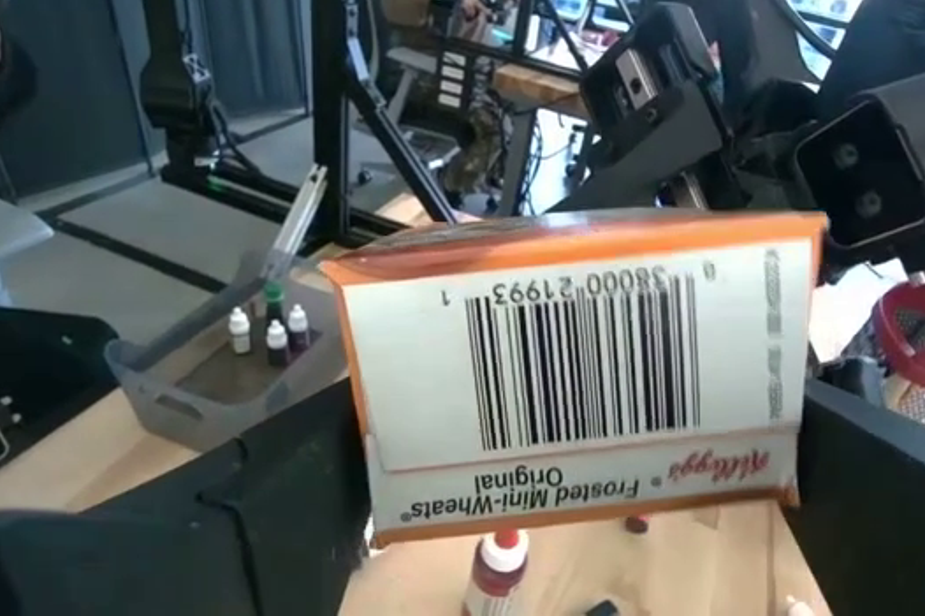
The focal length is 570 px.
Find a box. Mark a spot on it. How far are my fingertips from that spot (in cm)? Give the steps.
Where the fingertips would meet: pixel (582, 391), depth ≈ 10.9 cm
Box: pixel (575, 344), depth ≈ 7.9 cm
Forward = object depth - fingertip depth = 7.9 - 10.9 = -3.0 cm
Right of the fingertips ≈ -0.4 cm
Down from the fingertips ≈ -1.2 cm
Total distance = sqrt(forward^2 + right^2 + down^2) = sqrt((-3.0)^2 + (-0.4)^2 + (-1.2)^2) = 3.3 cm
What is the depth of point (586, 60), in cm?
173.0
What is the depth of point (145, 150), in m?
2.505
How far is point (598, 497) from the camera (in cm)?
8.4
